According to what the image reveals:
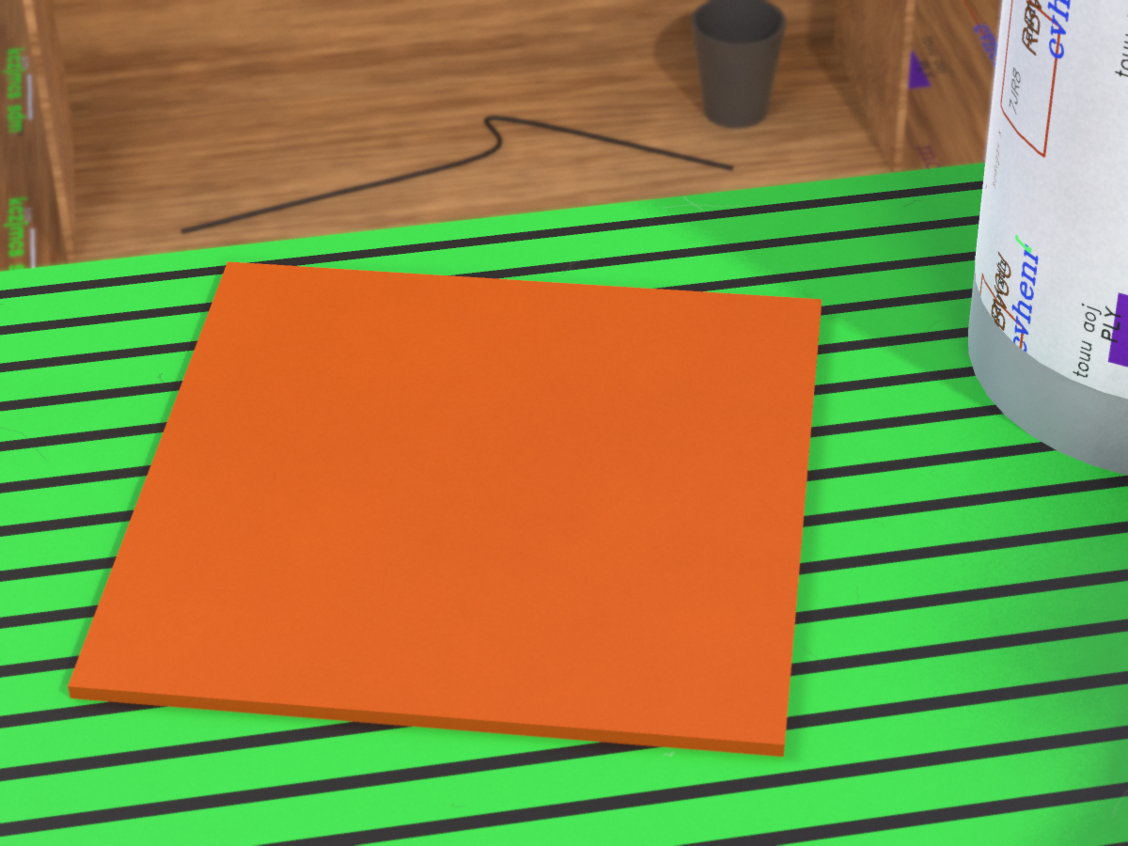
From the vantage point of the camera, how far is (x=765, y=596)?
0.386 meters

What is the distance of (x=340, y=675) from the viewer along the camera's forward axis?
1.229 feet

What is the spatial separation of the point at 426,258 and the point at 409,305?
0.017 meters

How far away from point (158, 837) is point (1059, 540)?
0.468 ft

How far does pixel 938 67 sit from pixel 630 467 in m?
1.711

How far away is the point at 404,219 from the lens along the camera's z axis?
1913mm

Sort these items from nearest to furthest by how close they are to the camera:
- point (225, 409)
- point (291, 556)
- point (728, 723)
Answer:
point (728, 723) < point (291, 556) < point (225, 409)

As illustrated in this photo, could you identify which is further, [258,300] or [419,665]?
[258,300]

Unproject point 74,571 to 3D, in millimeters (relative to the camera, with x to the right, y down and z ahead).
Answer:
(-74, 22, 396)

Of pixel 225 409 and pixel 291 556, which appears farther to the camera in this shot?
pixel 225 409

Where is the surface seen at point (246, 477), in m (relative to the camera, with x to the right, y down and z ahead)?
(-0.050, 0.009, 0.408)

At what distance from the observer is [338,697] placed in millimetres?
371

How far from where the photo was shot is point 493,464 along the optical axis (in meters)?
0.409

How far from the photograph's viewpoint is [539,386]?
1.391 ft

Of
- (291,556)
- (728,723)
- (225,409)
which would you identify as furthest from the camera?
(225,409)

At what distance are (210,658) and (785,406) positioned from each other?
0.103 meters

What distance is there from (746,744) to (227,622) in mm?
79

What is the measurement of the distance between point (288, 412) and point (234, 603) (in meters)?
0.044

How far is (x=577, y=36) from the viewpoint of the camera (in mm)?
2045

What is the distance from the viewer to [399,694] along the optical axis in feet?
1.219

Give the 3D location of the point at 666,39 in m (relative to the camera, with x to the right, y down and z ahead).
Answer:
(0.081, -0.303, 2.060)

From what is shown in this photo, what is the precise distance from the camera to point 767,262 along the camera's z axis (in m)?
0.453
